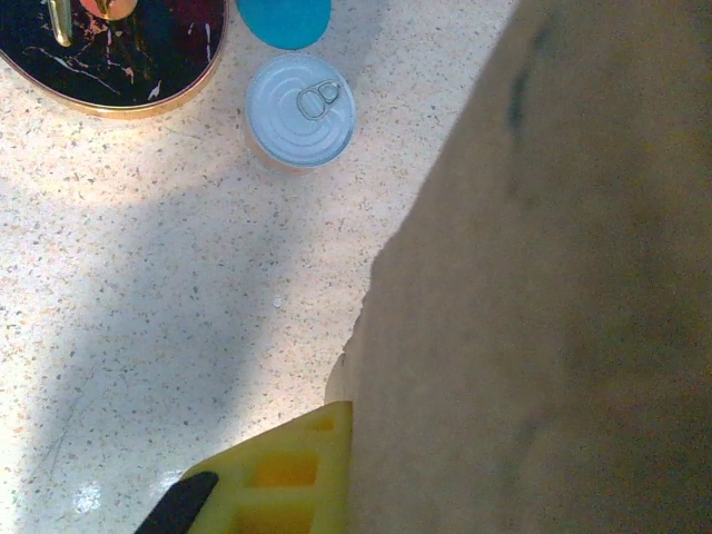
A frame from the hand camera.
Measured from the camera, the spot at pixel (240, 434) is 351 millimeters away.
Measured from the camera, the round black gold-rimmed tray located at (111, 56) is 286 millimeters away.
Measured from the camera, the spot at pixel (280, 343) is 357 millimeters away.
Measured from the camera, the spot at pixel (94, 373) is 314 millimeters away.
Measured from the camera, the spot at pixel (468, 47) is 395 millimeters away.
